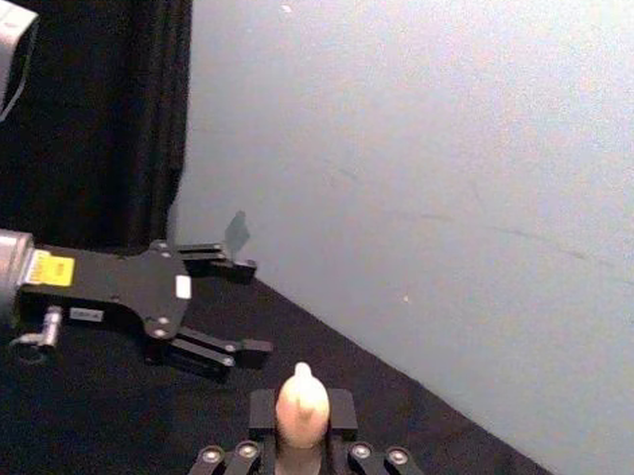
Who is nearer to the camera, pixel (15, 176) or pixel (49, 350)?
Pixel (49, 350)
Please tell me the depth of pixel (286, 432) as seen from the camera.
145 mm
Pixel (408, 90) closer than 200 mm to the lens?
No
